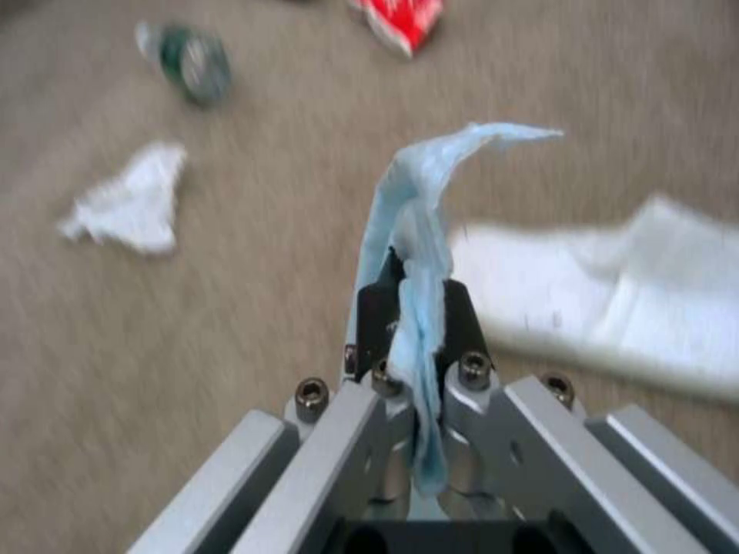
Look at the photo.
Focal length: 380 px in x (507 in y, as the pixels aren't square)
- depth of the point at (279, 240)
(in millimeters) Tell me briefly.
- About 341mm.
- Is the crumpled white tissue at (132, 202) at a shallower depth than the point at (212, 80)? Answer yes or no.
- yes
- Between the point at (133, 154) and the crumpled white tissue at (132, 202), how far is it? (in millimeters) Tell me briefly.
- 91mm
